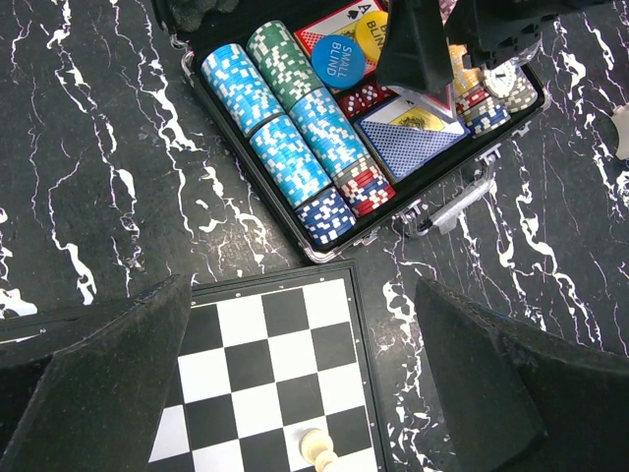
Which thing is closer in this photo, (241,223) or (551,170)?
(241,223)

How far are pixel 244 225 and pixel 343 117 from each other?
0.126 meters

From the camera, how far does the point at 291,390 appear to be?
31.0cm

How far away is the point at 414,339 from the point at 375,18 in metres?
0.301

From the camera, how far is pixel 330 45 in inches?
13.40

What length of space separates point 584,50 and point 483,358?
20.23 inches

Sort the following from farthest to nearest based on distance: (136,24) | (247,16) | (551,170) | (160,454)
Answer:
(551,170), (136,24), (247,16), (160,454)

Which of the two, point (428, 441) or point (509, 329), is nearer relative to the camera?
point (509, 329)

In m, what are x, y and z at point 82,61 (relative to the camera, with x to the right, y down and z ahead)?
(-0.195, -0.153, 0.329)

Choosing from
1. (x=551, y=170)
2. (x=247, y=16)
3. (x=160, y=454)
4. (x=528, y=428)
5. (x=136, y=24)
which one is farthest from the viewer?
(x=551, y=170)

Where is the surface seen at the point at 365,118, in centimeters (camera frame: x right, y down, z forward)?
(5.1, -10.7, 34.1)

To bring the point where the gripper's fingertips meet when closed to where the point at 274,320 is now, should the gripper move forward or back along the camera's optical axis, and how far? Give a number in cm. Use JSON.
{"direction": "forward", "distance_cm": 16.5}

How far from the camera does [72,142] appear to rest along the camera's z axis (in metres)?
0.319

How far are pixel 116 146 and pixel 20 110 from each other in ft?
0.262

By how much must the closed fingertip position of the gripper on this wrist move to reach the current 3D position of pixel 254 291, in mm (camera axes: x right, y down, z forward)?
(-41, 24, 164)

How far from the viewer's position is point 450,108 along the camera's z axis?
32.9 centimetres

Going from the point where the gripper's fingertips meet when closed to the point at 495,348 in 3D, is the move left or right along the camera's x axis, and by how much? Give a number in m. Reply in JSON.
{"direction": "right", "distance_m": 0.045}

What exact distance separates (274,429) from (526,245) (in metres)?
0.305

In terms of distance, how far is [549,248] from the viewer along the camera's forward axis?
0.401m

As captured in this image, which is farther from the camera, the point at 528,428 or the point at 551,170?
the point at 551,170

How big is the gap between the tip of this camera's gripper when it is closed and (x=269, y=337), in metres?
0.176

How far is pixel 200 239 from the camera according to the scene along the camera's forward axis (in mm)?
331

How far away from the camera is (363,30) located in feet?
1.146

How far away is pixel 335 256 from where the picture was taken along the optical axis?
31.7cm

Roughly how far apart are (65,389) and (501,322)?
9.9 centimetres

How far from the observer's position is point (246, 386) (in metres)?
0.303

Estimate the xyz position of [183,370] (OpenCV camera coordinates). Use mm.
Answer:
(-96, 101, 295)
